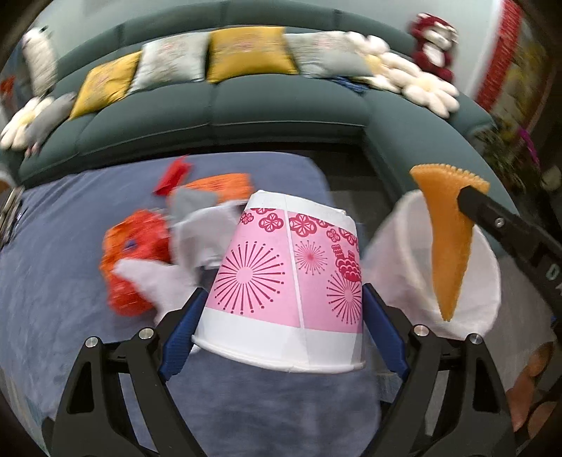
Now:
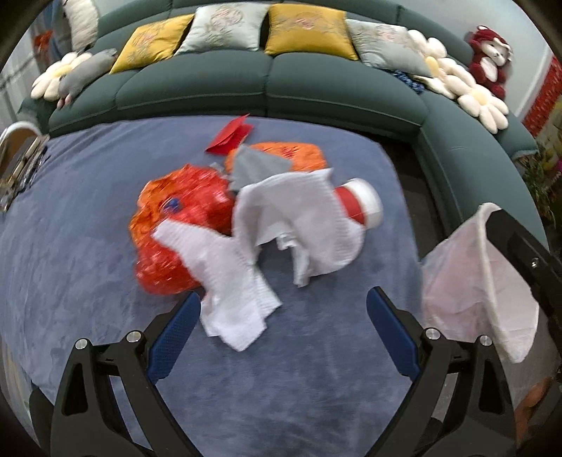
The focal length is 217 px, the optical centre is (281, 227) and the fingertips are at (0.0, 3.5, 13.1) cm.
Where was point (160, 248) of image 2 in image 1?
[122, 280]
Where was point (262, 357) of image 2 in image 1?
[213, 358]
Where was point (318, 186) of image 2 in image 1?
[225, 216]
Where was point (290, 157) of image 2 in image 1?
[220, 190]
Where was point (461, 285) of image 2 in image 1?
[389, 275]
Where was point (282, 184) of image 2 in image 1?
[202, 218]
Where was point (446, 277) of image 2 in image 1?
[378, 269]
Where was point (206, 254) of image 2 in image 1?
[154, 281]
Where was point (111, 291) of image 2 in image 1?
[95, 320]
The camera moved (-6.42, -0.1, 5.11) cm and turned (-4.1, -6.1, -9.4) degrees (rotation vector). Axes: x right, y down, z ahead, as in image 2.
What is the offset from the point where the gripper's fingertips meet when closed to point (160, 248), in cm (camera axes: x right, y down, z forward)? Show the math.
In image 1: (122, 280)
Lens distortion: too large to triangulate
Estimated depth ≈ 17.2 cm
Right of the camera ≈ -10.8 cm
Down from the camera ≈ 1.8 cm
From the fingertips = (right, down, depth) − fingertips = (-10.8, 1.8, 17.2) − (0.0, 3.5, 13.1) = (-10.8, -1.7, 4.1) cm
Between the fingers? no
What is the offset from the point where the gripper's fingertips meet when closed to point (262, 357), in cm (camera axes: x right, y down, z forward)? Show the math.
In image 1: (213, 358)
Lens distortion: too large to triangulate
Estimated depth ≈ 19.0 cm
Right of the camera ≈ -2.0 cm
Down from the camera ≈ 13.1 cm
From the fingertips = (right, down, depth) − fingertips = (-2.0, 13.1, 19.0) − (0.0, 3.5, 13.1) = (-2.0, 9.6, 5.9) cm
Between the fingers? no
